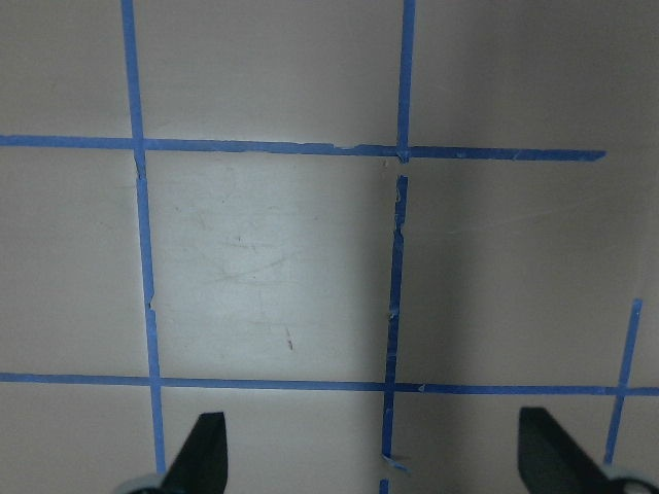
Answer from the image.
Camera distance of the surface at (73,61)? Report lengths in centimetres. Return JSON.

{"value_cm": 41.6}

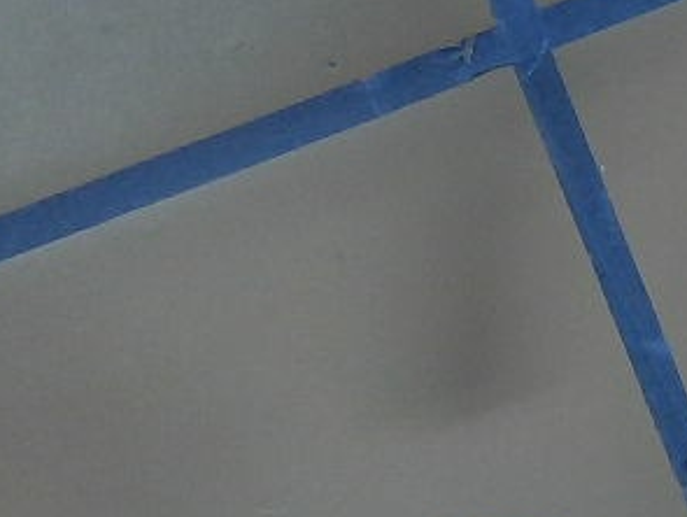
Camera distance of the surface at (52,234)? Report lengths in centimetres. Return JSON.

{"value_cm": 26.7}

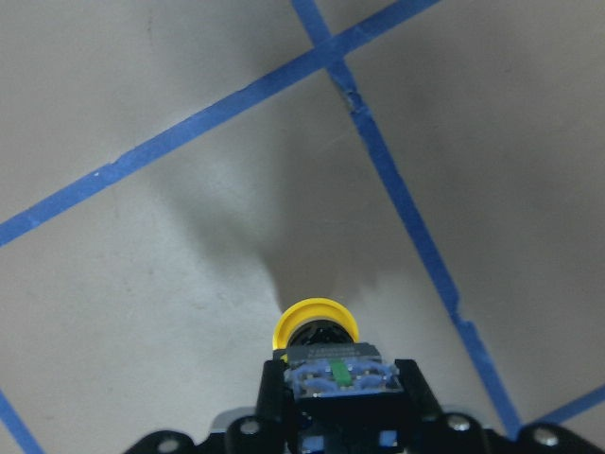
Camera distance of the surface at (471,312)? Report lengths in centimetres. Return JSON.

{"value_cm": 24.0}

